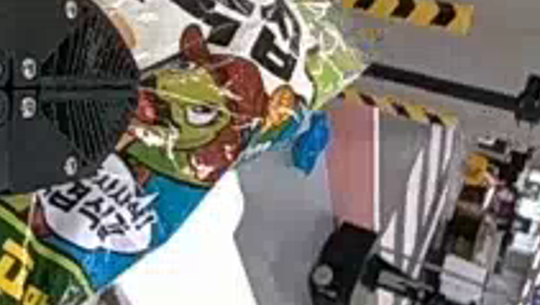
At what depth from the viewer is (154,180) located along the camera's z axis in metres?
0.26

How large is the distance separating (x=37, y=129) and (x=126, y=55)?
0.05m

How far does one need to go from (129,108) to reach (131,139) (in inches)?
1.02

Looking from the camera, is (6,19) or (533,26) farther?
(533,26)

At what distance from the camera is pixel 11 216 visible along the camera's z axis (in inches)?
9.59

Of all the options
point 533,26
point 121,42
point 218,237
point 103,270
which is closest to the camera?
point 121,42

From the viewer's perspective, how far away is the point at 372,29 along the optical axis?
8.707 ft

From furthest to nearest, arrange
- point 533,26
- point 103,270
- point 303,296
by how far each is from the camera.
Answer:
1. point 303,296
2. point 533,26
3. point 103,270

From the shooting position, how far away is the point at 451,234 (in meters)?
10.34

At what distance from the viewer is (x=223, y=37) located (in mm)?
266

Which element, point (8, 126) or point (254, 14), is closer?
point (8, 126)

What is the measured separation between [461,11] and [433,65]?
12.72 inches

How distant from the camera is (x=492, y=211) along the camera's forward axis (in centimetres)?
1060.1

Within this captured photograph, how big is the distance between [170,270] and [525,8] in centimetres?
218.2

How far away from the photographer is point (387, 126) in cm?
482.8

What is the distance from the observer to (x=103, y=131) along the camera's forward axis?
215 millimetres

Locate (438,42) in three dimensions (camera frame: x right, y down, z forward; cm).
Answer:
(80.5, -52.3, 255.3)

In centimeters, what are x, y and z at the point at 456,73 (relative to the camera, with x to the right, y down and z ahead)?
(89.2, -37.7, 256.6)

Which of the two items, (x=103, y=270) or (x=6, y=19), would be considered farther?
(x=103, y=270)

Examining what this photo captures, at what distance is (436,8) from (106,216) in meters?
2.41

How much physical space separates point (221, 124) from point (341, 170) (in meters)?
3.79

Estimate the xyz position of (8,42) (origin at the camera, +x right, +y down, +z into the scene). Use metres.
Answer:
(-0.081, -0.035, 0.176)

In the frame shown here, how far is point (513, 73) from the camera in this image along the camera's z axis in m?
2.41
